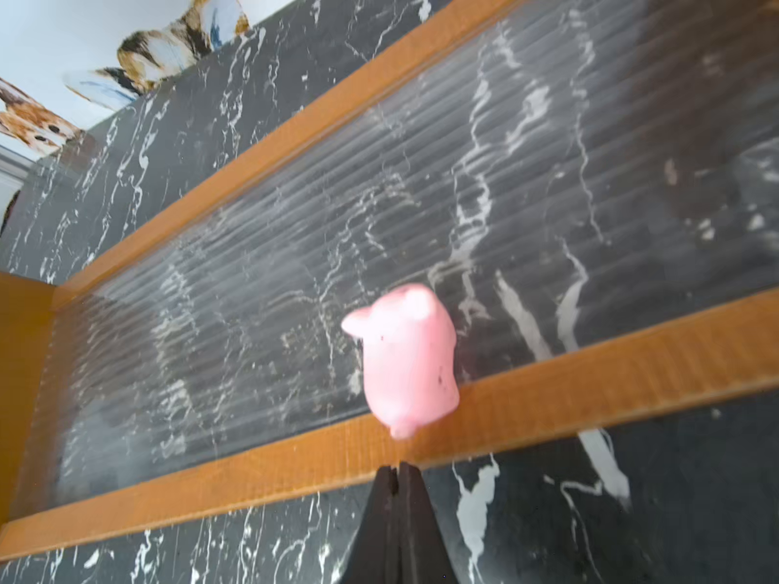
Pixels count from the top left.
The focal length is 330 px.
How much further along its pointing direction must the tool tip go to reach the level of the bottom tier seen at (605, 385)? 0.010 m
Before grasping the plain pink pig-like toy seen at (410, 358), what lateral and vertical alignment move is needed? right by 0.002 m, up by 0.030 m
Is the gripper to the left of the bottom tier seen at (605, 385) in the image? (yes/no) yes
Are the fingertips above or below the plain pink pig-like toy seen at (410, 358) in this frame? below
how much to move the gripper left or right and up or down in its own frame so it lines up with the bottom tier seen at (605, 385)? right by 0.057 m, up by 0.026 m
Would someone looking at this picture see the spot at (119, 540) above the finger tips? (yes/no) no
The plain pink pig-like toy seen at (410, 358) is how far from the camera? 0.095 m
